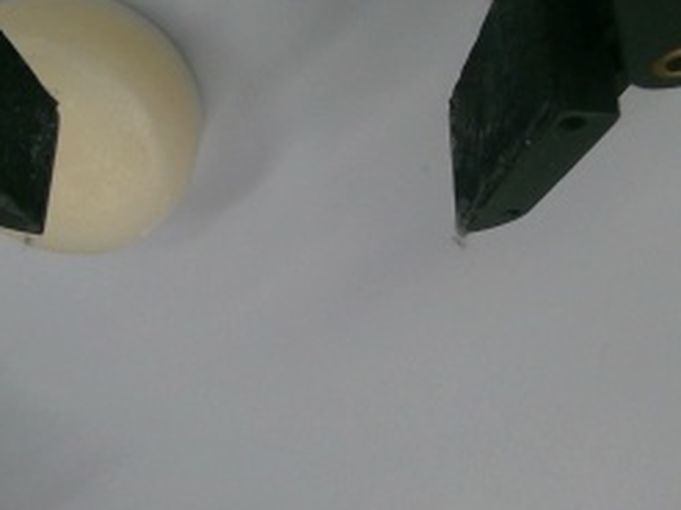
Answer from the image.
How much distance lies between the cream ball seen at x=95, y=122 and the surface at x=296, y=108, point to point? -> Around 2.3 inches.
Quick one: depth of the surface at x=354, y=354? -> Around 9.4 inches.
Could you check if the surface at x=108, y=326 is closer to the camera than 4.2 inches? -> No.
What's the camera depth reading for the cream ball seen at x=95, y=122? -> Around 5.3 inches.
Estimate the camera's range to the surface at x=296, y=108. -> Around 6.8 inches.
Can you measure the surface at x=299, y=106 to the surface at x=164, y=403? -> Around 6.0 inches.
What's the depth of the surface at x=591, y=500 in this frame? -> Around 12.1 inches.
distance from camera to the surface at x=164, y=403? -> Around 10.2 inches.
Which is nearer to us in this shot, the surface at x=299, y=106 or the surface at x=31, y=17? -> The surface at x=31, y=17.
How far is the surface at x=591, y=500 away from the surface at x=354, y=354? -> Around 6.4 inches.
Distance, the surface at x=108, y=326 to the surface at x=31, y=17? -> Around 5.1 inches.
